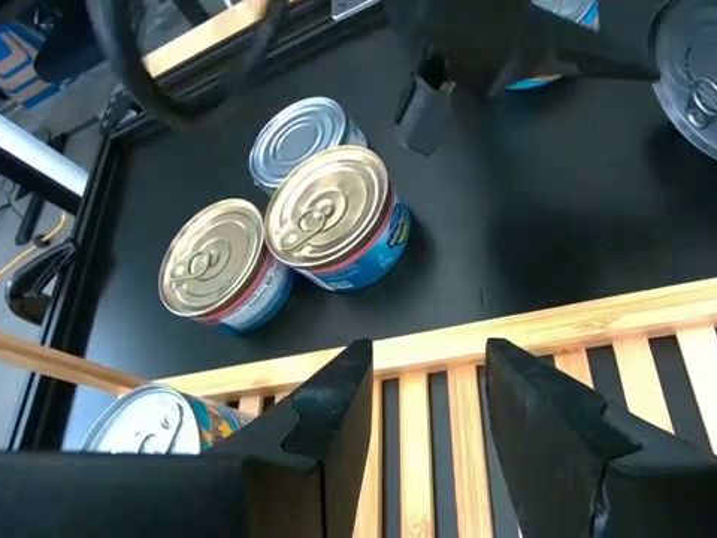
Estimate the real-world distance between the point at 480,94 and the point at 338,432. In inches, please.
I'd say 6.8in.
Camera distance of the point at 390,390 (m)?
I'd say 0.263m.
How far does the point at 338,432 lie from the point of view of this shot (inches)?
2.7in from the camera.
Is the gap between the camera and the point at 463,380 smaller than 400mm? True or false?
True.
